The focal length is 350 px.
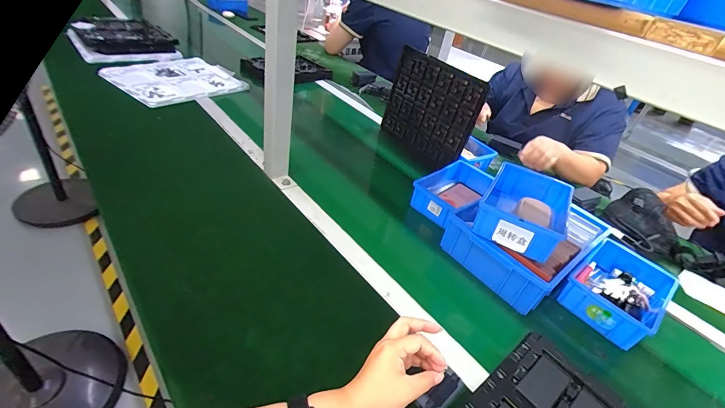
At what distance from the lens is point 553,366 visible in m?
0.501

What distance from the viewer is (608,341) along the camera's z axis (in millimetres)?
576

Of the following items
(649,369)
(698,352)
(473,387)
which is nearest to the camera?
(473,387)

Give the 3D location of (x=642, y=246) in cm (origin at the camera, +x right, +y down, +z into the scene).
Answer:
(58.8, 9.0, 73.4)

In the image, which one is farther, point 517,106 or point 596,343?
point 517,106

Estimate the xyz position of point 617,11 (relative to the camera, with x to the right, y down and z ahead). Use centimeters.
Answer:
(20.0, -15.1, 27.3)

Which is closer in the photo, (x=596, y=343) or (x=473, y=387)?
(x=473, y=387)

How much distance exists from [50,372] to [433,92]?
1290mm

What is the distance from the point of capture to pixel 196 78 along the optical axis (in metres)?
1.124

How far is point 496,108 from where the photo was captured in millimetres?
1225

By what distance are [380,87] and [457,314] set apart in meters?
0.912

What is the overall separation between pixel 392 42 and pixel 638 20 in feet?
5.048

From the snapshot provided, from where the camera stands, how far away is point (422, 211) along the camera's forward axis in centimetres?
75.4

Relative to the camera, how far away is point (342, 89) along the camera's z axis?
1.371m

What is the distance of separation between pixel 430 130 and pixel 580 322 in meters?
0.555

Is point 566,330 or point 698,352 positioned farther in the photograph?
point 698,352

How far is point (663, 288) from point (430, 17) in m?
0.654

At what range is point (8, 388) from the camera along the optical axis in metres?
0.908

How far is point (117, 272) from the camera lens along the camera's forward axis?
1.294 m

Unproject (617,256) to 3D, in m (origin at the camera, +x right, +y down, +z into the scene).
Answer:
(0.504, 0.104, 0.690)

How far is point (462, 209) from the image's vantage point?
65.4 centimetres

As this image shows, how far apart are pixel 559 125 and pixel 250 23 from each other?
192.4 centimetres

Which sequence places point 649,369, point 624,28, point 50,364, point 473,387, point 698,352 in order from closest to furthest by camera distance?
point 624,28
point 473,387
point 649,369
point 698,352
point 50,364
